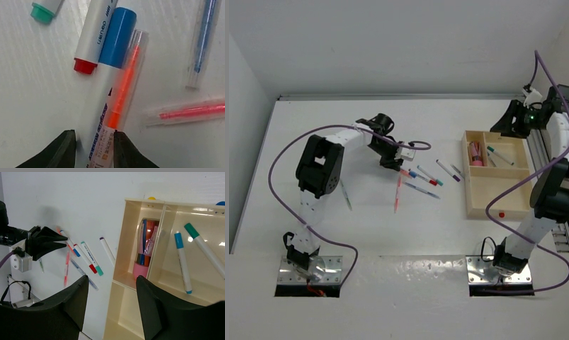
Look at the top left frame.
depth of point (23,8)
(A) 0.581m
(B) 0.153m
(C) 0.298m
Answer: B
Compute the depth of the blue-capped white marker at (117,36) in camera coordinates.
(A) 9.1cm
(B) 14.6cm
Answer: B
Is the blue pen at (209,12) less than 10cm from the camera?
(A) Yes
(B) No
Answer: B
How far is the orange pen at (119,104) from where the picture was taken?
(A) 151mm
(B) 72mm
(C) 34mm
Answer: A
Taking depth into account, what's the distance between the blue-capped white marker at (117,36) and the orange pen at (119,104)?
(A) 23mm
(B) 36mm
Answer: B
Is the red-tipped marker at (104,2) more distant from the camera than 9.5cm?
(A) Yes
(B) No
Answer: A
